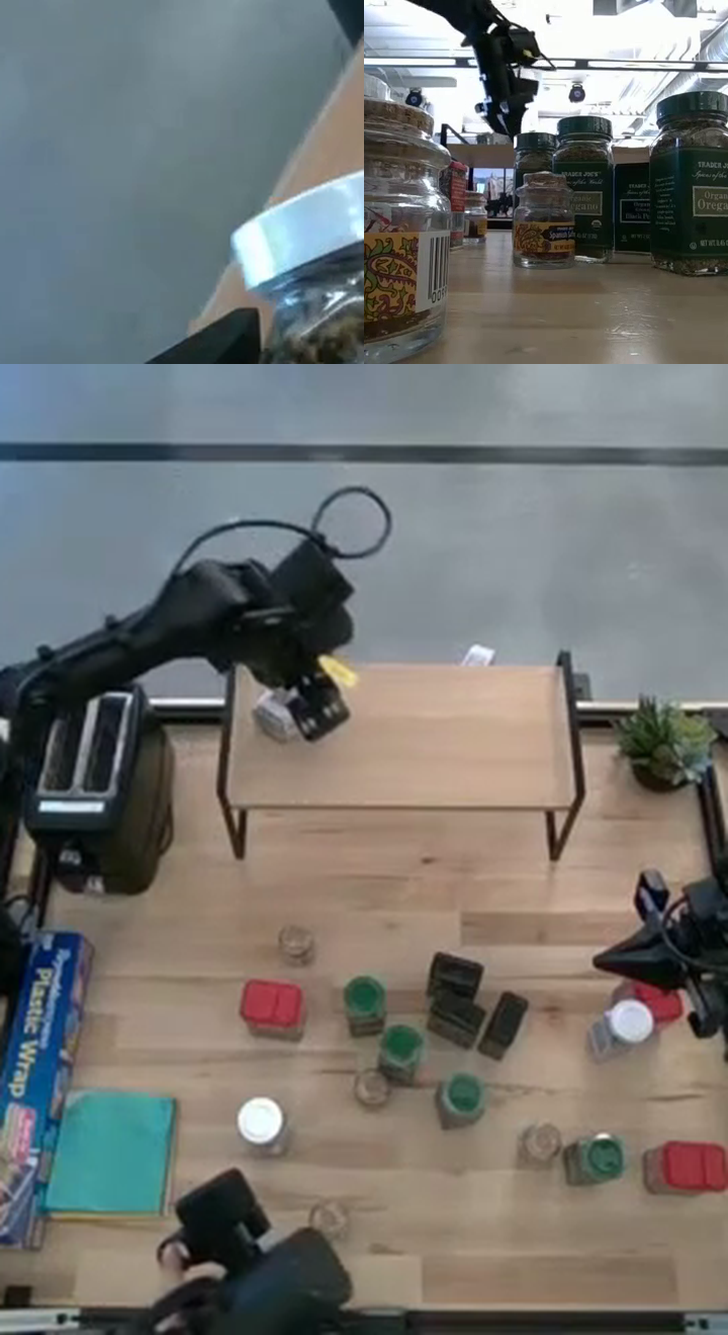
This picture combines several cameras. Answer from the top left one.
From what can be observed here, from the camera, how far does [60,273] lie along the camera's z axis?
0.856 meters

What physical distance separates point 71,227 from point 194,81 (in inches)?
10.50

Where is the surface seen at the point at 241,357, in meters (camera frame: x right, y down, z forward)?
(0.009, 0.028, 0.090)

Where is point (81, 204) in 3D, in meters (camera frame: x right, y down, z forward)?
(-0.132, 0.034, 0.854)

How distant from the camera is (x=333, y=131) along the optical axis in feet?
0.467

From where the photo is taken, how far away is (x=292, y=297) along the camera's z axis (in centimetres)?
8.6

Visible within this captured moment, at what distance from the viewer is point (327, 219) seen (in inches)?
3.21

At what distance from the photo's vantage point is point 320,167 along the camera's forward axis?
5.61 inches

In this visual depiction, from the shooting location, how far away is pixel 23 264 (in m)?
0.882

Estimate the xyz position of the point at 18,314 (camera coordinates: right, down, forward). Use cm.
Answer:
(-22.4, 18.9, 87.7)

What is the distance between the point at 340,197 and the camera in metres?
0.082

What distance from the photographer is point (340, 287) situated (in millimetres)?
81

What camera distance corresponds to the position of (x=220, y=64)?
0.787 m
